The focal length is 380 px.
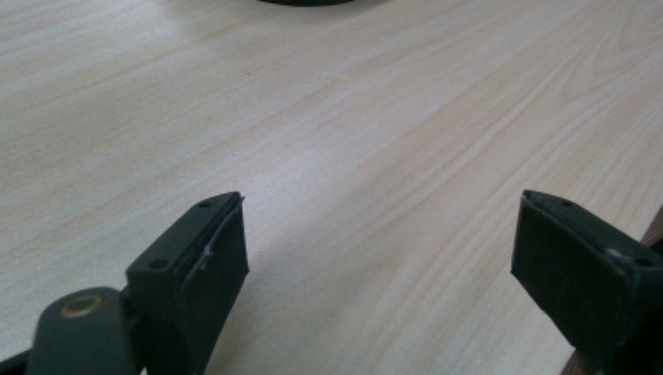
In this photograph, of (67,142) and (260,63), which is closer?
(67,142)

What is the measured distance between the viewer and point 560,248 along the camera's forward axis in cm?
7.7

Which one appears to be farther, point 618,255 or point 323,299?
point 323,299

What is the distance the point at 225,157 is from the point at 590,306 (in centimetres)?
11.8

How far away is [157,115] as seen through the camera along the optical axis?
0.142 m

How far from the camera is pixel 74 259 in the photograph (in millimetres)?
116

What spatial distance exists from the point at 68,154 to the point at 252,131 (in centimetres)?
6.1

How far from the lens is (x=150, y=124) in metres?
0.139

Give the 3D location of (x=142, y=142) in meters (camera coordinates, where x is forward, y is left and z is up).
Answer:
(0.136, 0.067, 0.016)

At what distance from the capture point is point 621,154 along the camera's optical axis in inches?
7.69

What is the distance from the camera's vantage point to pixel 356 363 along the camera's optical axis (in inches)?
4.79

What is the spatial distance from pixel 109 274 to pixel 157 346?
0.062 meters

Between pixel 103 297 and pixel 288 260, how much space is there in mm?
71

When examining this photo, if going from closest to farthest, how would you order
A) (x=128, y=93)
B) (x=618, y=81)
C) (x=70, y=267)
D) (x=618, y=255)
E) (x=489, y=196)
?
1. (x=618, y=255)
2. (x=70, y=267)
3. (x=128, y=93)
4. (x=489, y=196)
5. (x=618, y=81)

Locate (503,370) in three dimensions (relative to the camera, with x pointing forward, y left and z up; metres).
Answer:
(0.131, -0.061, -0.065)

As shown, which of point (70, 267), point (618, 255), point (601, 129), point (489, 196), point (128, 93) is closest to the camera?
point (618, 255)

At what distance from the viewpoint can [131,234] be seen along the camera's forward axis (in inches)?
4.82

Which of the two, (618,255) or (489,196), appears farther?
(489,196)

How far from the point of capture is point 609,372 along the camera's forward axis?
66 millimetres

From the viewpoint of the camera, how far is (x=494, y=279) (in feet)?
0.479

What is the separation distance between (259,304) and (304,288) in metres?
0.016

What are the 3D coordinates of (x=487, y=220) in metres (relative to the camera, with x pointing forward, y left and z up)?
(0.157, -0.066, -0.014)

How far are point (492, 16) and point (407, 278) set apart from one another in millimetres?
170
